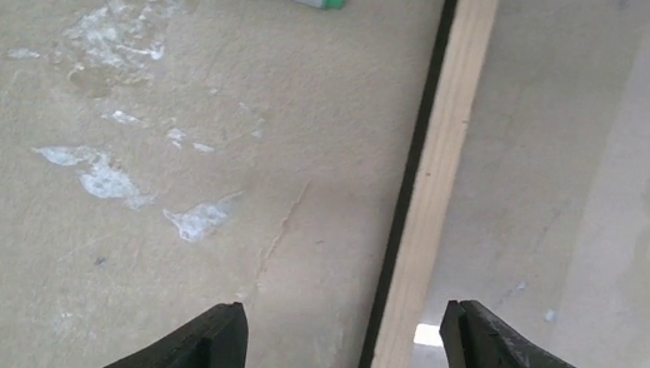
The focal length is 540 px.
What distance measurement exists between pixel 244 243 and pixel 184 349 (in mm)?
112

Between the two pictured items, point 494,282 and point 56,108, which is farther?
point 494,282

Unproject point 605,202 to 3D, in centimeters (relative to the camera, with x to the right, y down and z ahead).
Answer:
(12.3, 0.8, 22.5)

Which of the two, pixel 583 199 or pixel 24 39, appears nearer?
pixel 24 39

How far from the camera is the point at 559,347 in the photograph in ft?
0.76

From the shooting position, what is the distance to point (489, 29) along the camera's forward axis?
0.20m

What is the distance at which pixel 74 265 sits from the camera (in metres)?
0.21

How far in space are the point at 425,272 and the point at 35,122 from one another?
0.16 metres

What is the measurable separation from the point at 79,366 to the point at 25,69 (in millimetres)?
113

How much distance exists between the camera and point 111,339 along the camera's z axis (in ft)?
0.71

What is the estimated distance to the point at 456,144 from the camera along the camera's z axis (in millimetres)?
203

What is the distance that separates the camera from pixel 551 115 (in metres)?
0.22

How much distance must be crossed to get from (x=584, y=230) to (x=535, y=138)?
48 millimetres

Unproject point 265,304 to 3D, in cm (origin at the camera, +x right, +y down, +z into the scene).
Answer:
(-2.4, 4.9, 21.9)

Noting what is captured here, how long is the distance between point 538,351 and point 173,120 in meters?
0.15

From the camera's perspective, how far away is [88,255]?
211mm

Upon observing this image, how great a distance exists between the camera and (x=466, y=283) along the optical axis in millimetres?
225

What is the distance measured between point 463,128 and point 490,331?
107 millimetres

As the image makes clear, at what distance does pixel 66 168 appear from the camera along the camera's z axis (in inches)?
8.13

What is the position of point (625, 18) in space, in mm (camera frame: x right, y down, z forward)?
(124, -69, 215)

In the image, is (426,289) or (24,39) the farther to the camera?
(426,289)
